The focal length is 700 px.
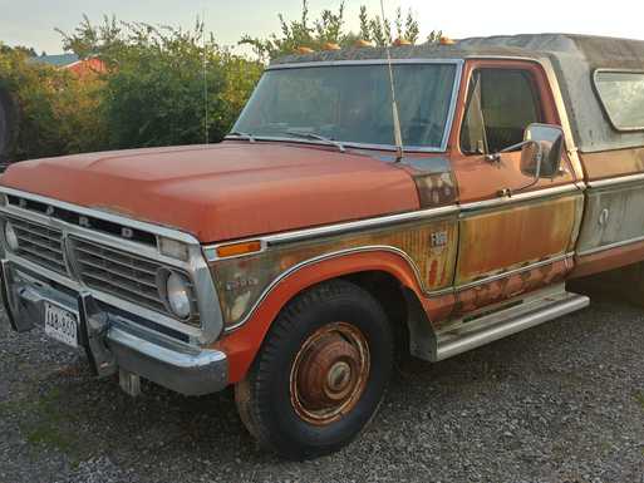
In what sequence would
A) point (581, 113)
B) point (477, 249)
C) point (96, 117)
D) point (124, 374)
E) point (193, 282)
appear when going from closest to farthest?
point (193, 282) < point (124, 374) < point (477, 249) < point (581, 113) < point (96, 117)

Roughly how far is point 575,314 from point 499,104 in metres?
2.34

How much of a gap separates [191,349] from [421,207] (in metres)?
1.35

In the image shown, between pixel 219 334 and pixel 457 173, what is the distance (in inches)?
63.0

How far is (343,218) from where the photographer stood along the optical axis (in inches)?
125

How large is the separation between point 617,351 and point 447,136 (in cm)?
223

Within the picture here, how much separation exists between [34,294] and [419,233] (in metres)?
2.00

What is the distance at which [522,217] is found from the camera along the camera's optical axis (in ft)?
13.1

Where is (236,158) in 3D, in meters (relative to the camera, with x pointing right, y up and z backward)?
(-0.45, 0.43, -3.65)

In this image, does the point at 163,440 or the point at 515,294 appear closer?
the point at 163,440

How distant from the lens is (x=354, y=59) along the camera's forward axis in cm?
428

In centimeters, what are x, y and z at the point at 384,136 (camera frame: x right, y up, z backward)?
(35, 59, -388)

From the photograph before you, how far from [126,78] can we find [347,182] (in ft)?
22.3

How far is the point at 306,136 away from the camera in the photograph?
4186 millimetres

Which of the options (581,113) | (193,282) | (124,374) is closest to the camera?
(193,282)

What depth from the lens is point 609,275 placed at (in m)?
5.93

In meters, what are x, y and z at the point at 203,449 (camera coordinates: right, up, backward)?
(-0.58, -1.03, -3.45)

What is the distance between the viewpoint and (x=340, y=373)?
11.0 feet

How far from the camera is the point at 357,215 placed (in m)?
3.23

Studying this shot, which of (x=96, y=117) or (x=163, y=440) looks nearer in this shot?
(x=163, y=440)

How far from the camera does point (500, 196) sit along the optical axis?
3.86 metres

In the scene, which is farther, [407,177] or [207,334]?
[407,177]

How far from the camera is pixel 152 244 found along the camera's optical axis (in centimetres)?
289
